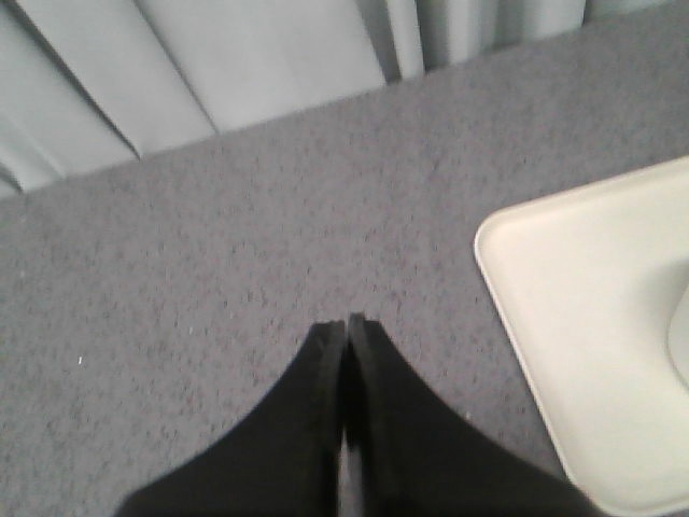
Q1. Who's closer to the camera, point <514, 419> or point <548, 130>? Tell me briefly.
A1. I'd say point <514, 419>.

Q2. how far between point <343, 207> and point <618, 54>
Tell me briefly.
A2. That's roughly 12.3 in.

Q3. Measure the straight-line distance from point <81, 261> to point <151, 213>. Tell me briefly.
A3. 3.1 in or so.

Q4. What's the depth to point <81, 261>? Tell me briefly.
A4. 20.1 in from the camera.

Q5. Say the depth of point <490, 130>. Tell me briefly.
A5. Looks like 19.7 in.

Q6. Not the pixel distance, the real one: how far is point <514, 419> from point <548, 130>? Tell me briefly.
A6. My estimate is 10.5 in.

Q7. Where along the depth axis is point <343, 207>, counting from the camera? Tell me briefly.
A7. About 19.0 in from the camera.

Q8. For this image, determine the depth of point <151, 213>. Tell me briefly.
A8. Somewhere near 20.8 in.

